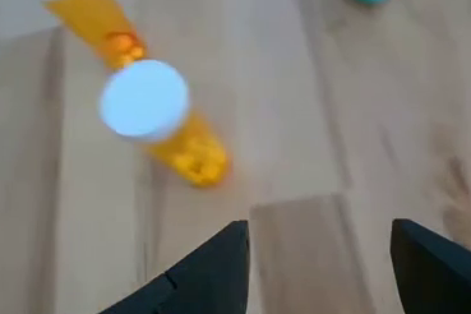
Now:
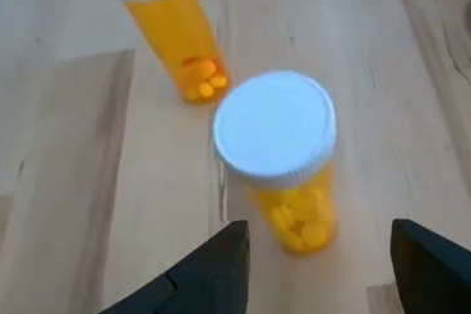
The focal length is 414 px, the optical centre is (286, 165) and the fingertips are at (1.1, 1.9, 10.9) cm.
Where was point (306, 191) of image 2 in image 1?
[185, 141]
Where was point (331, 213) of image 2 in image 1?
[220, 155]
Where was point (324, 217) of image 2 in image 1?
[212, 157]
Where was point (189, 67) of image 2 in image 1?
[109, 42]
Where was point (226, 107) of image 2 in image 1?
[113, 87]
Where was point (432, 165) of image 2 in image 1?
[303, 113]
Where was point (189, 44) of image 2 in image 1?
[103, 25]
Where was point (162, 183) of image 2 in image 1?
[97, 140]
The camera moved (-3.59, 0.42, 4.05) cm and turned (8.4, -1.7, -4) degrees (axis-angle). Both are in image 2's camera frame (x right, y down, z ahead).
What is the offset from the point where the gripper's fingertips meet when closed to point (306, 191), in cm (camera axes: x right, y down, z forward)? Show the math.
Match in image 1: (185, 141)
Lens distortion: small
With the camera's turn undone = (185, 141) rotated by (-8.4, 1.7, 4) degrees = (198, 195)
Parallax in x = 198 - 306 = -108 px
Pixels from centre = 198 - 286 = -88 px
Depth = (focal length * move right - pixels from centre * move ahead) / parallax = (414 * (-3.59) - (-88) * 4.05) / (-108) = (-1486.26 - (-356.4)) / (-108) = -1129.86 / (-108) = 10.5 cm
Right of the camera = (x - centre x) * depth / focal length = (306 - 286) * 10.5 / 414 = 0.5 cm
Down from the camera = (y - centre y) * depth / focal length = (191 - 165) * 10.5 / 414 = 0.7 cm
Offset = (right, down, depth) - fingertips = (0.5, 0.7, 10.5) - (1.1, 1.9, 10.9) = (-0.6, -1.2, -0.4) cm
Between the fingers? maybe
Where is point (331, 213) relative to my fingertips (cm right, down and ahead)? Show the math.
Match in image 1: (220, 155)
Lens distortion: small
With the camera's turn undone = (220, 155) rotated by (-8.4, 1.7, 4) degrees = (231, 212)
Parallax in x = 231 - 331 = -100 px
Pixels from centre = 231 - 286 = -55 px
Depth = (focal length * move right - pixels from centre * move ahead) / parallax = (414 * (-3.59) - (-55) * 4.05) / (-100) = (-1486.26 - (-222.75)) / (-100) = -1263.51 / (-100) = 12.6 cm
Right of the camera = (x - centre x) * depth / focal length = (331 - 286) * 12.6 / 414 = 1.4 cm
Down from the camera = (y - centre y) * depth / focal length = (213 - 165) * 12.6 / 414 = 1.5 cm
Offset = (right, down, depth) - fingertips = (1.4, 1.5, 12.6) - (1.1, 1.9, 10.9) = (0.3, -0.4, 1.7) cm
Between the fingers? no
